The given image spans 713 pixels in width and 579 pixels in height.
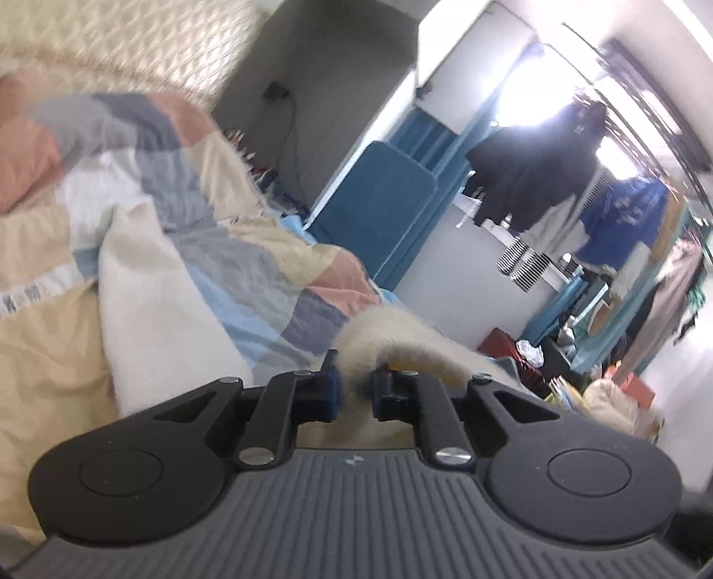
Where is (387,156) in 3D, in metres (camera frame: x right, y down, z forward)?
(0.128, -0.522, 1.318)

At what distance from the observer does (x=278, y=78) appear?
3.846 feet

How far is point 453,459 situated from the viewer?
0.058 m

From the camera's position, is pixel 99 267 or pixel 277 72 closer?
pixel 99 267

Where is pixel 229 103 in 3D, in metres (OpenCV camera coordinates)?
(-0.453, -0.635, 1.007)

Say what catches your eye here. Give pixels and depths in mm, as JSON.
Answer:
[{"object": "garment", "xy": [156, 303], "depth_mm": 291}]

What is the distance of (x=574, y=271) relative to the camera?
151.6 centimetres

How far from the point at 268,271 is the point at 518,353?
1865 mm

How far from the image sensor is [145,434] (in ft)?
0.194

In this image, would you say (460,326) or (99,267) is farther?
(460,326)

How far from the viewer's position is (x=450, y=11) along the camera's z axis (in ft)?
3.052

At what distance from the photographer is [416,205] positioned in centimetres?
134.4

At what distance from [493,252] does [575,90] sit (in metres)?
1.295

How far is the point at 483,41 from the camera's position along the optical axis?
1.658m

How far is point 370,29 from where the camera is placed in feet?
3.491

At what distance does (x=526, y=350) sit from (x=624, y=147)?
1510 millimetres

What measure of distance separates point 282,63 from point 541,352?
2129 mm
